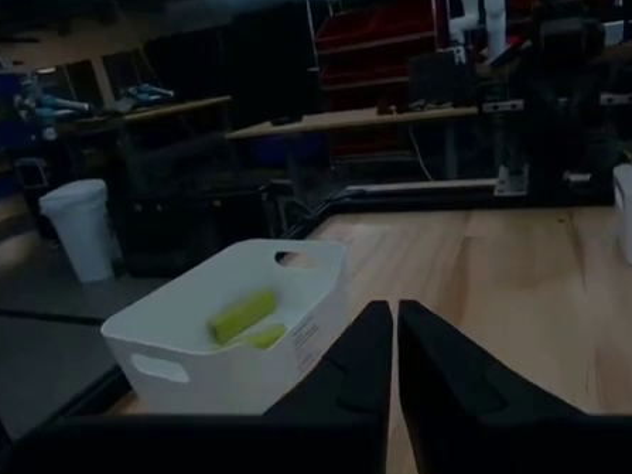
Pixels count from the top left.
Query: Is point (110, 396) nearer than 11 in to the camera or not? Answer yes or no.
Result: No
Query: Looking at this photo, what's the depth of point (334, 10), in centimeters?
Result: Roughly 364.5 cm
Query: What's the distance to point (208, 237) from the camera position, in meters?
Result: Roughly 2.898 m
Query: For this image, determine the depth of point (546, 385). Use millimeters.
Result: Roughly 333 mm
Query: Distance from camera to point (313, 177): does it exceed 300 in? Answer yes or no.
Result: No
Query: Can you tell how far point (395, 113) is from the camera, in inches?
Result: Roughly 112.5 in
